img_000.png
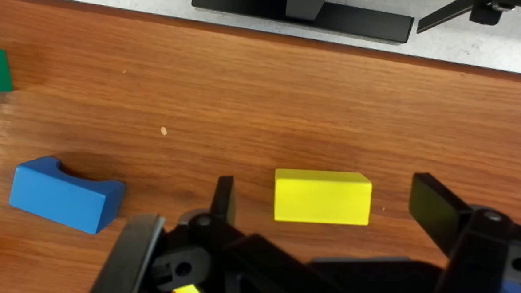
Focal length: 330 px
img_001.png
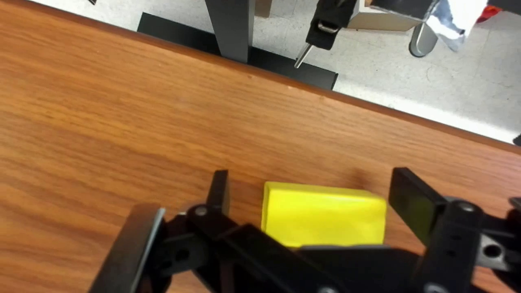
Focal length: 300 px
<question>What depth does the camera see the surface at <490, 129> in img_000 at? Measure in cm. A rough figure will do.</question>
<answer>22 centimeters</answer>
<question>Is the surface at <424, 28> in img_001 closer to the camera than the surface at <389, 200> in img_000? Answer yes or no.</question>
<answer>no</answer>
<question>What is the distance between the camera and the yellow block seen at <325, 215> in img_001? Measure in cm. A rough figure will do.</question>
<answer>16 centimeters</answer>
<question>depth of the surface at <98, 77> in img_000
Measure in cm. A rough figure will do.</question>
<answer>24 centimeters</answer>
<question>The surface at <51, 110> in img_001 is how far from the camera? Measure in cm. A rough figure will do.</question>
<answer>18 centimeters</answer>
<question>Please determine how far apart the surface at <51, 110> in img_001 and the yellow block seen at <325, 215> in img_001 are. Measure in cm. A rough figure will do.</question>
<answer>17 centimeters</answer>
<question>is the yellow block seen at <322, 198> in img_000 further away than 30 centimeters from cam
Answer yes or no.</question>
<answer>no</answer>
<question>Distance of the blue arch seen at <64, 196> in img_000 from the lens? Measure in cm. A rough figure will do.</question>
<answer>22 centimeters</answer>
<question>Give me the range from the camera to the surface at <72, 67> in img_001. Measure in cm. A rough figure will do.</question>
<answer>18 centimeters</answer>
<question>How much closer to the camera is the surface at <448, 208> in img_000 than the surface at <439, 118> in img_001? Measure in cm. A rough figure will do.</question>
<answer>86 centimeters</answer>
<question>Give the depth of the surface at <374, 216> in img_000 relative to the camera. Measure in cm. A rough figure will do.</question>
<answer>24 centimeters</answer>
